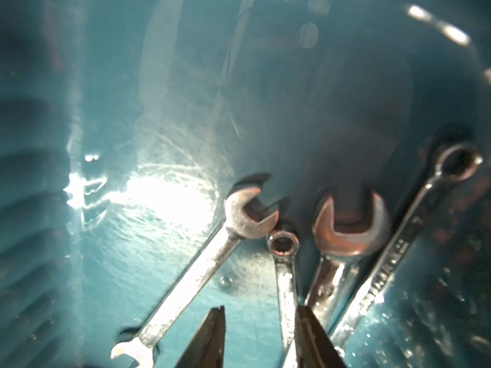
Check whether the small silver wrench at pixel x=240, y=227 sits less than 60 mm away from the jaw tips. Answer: yes
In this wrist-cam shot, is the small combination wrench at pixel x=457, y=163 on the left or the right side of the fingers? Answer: Confirmed: right.
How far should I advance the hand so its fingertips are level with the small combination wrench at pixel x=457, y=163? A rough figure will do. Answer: About 8 mm.
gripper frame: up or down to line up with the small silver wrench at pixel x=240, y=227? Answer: Shift up.
